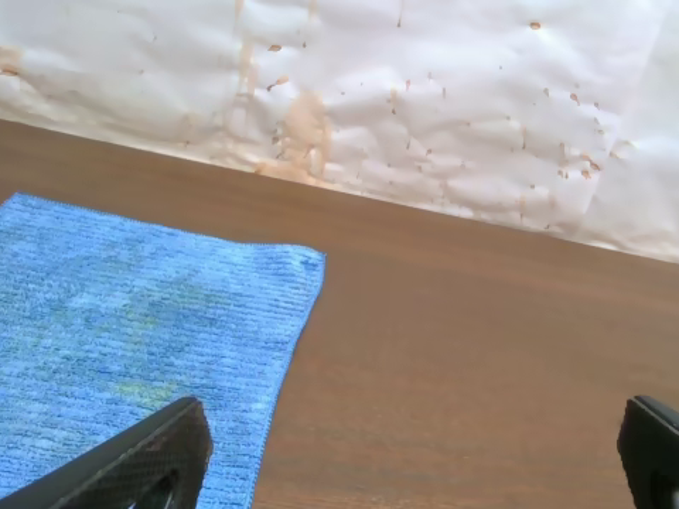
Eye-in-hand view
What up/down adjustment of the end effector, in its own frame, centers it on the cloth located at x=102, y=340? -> Move 11.4 centimetres down.
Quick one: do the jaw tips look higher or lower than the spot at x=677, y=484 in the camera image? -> In the camera image, the jaw tips appear higher than the spot at x=677, y=484.
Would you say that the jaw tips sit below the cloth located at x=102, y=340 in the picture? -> Yes.
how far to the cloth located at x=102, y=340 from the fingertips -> It's 29.5 centimetres.
